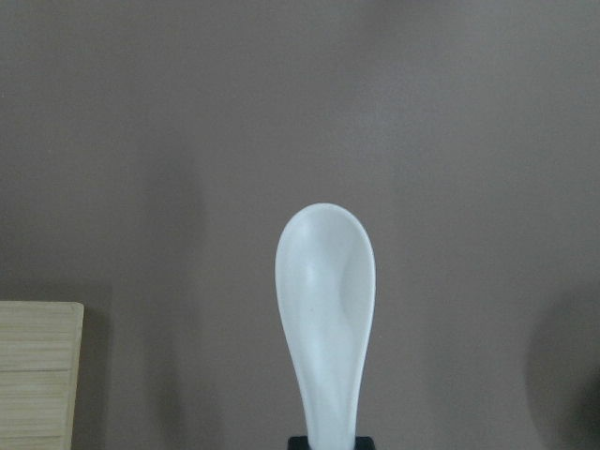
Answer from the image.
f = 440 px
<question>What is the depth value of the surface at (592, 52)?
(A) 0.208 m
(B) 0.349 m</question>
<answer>(B) 0.349 m</answer>
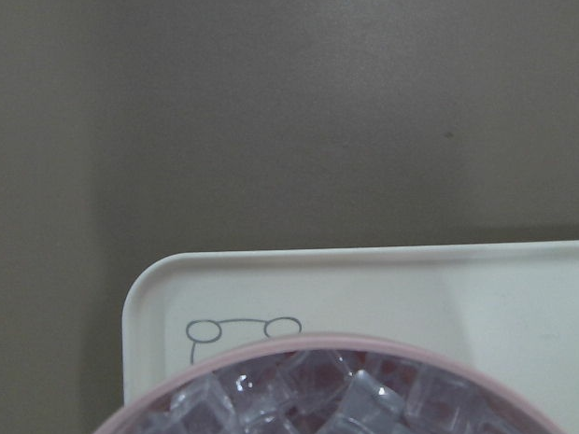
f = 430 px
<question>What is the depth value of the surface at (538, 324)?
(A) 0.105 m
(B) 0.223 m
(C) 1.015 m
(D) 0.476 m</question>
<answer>(B) 0.223 m</answer>
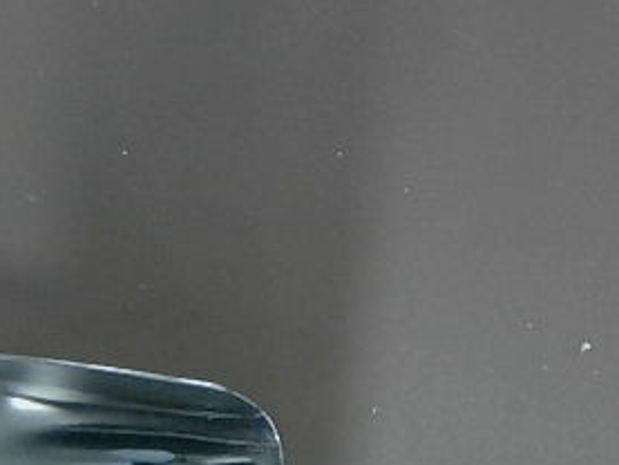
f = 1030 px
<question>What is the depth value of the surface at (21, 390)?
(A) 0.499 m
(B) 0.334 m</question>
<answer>(B) 0.334 m</answer>
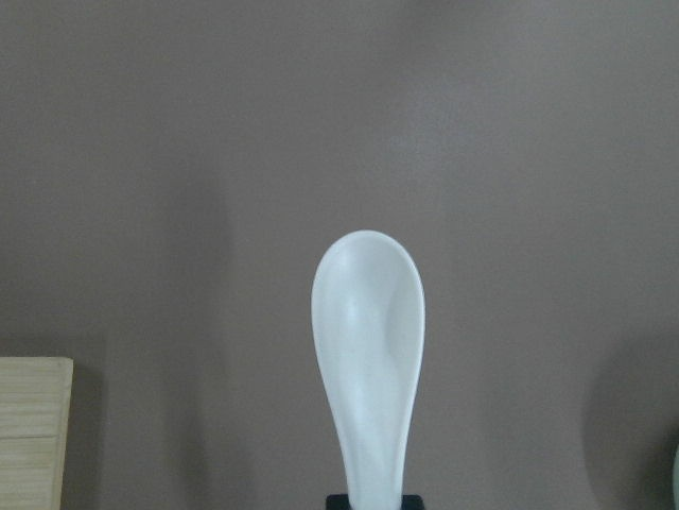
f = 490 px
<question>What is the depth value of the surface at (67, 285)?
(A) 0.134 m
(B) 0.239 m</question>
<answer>(B) 0.239 m</answer>
